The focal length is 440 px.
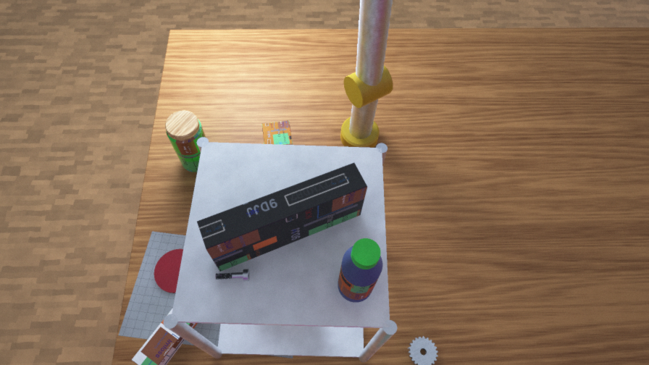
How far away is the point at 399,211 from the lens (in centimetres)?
97.6

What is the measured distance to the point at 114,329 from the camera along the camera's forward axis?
4.798 ft

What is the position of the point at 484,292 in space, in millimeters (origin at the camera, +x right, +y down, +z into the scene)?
(323, 222, 897)

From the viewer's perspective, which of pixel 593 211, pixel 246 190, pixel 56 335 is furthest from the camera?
pixel 56 335

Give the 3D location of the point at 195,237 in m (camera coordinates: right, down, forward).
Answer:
(-0.175, 0.075, 0.601)

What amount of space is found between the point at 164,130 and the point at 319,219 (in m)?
0.638

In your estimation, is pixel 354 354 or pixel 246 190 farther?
pixel 354 354

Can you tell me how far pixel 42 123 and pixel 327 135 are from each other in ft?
4.629

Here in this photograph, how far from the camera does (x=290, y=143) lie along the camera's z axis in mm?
950

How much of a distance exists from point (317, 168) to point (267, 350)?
38.7cm

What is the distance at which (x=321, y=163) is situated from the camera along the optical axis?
0.662 m

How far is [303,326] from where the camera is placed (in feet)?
2.784

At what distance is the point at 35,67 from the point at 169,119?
59.04 inches

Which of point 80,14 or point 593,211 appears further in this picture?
point 80,14

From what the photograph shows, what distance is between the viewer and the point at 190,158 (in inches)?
37.29

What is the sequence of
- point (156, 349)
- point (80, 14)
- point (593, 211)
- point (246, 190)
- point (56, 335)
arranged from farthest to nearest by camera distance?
point (80, 14) > point (56, 335) > point (593, 211) > point (156, 349) > point (246, 190)

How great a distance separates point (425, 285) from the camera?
0.900 metres

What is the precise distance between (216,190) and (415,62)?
0.751m

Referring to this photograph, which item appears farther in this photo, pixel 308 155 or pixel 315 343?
pixel 315 343

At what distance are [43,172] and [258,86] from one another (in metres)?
1.124

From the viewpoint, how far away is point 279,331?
0.843 metres

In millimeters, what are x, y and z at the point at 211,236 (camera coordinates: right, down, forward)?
(-129, 62, 509)

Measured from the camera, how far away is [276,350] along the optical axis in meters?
0.828
